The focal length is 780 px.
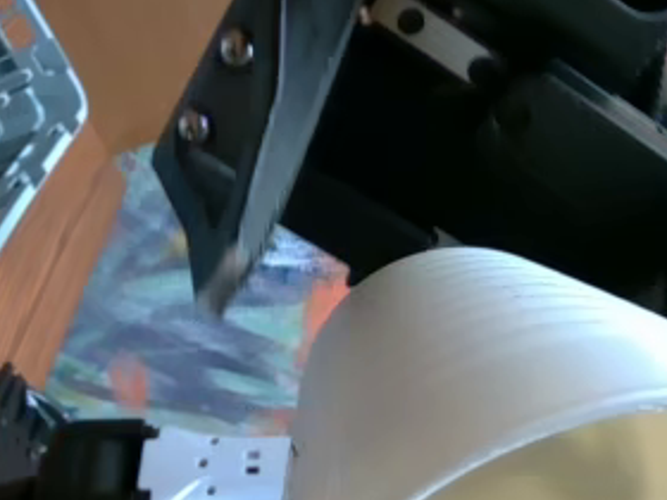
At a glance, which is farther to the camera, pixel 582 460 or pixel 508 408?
pixel 582 460

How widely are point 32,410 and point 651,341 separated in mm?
576

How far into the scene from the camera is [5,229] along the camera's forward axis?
1.648 ft

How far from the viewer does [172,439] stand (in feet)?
1.509

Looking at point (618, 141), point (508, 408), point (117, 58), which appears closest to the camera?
point (508, 408)

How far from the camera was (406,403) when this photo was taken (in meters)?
0.088

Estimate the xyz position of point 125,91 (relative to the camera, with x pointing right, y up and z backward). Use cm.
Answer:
(-22.9, 17.2, -84.3)

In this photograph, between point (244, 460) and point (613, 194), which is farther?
point (244, 460)

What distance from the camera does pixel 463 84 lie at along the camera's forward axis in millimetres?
183

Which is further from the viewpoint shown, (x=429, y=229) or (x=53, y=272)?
(x=53, y=272)

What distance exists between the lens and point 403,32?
180 mm

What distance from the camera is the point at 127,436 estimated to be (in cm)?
45.7

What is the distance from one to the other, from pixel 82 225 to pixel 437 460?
0.747 m

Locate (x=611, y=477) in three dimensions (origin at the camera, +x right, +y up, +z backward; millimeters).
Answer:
(48, -40, -135)

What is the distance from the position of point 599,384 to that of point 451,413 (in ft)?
0.048

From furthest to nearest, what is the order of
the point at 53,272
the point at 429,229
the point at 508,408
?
the point at 53,272, the point at 429,229, the point at 508,408

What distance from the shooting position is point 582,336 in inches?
3.50

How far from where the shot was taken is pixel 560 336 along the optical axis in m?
0.089

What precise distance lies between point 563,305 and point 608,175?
0.296 ft

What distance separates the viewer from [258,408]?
41.73 inches

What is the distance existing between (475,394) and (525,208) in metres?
0.118

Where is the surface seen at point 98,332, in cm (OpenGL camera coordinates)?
(-31.9, -11.2, -102.8)

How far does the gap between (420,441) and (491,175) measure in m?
0.120
